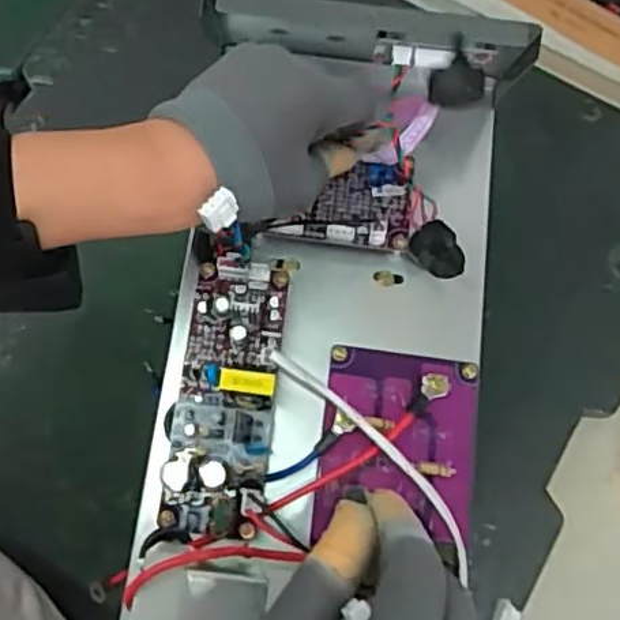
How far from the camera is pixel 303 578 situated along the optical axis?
295 mm

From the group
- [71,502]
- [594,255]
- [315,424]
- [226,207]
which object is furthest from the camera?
[594,255]

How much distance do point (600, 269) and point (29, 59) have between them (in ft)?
1.81

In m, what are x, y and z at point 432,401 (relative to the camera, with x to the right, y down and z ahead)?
(0.067, 0.050, 0.428)

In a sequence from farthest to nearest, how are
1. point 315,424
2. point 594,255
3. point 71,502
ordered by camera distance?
point 594,255, point 71,502, point 315,424

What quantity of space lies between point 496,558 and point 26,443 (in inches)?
14.87

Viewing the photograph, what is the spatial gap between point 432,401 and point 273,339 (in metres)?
0.10

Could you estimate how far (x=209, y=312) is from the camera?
0.42 meters

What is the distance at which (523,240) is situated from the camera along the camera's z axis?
0.67 metres

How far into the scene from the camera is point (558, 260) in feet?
2.19

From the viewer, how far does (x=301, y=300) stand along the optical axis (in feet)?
1.51

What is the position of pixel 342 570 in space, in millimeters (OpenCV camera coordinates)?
(12, 98, 297)

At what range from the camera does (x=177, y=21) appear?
2.278ft

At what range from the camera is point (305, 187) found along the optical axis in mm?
381

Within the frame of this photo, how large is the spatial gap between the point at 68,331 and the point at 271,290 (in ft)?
0.87

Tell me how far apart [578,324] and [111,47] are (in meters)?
0.49

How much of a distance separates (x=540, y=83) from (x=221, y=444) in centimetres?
47.9

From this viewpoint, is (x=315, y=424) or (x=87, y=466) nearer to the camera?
(x=315, y=424)

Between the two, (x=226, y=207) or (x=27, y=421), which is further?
(x=27, y=421)

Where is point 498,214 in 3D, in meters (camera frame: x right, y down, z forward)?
(0.167, -0.086, 0.678)

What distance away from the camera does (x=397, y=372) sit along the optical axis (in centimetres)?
43.5

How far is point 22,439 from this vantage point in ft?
2.01

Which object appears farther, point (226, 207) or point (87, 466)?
point (87, 466)
